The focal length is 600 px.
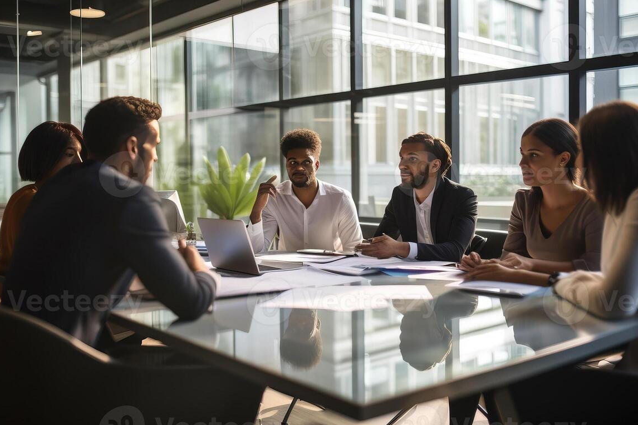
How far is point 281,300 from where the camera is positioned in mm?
1732

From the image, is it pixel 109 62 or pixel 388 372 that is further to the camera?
pixel 109 62

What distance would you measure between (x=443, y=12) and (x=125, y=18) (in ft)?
9.08

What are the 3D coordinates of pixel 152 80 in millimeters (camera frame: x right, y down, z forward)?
(-1502, -1191, 5382)

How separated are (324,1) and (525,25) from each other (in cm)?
211

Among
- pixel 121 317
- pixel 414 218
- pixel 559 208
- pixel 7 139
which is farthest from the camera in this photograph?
pixel 7 139

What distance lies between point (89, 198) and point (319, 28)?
507 centimetres

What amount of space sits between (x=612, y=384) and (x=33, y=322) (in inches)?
49.9

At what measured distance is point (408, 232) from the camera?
10.6 ft

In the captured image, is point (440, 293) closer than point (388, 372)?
No

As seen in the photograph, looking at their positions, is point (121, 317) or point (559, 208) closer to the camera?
point (121, 317)

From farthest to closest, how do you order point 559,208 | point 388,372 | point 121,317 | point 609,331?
point 559,208 → point 121,317 → point 609,331 → point 388,372

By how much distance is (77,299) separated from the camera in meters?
1.47

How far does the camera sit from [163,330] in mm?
1379

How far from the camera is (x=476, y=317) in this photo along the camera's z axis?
4.89 feet

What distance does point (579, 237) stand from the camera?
216 cm

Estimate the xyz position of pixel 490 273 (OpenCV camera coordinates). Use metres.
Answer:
(0.56, 0.20, 1.99)

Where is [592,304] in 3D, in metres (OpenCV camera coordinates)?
(0.67, 0.22, 1.51)

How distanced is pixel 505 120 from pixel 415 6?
1.36 metres

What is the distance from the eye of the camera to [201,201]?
19.5ft

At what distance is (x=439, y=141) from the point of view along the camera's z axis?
3.23 m

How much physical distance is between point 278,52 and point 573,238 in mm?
4531

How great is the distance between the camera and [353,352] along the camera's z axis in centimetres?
119
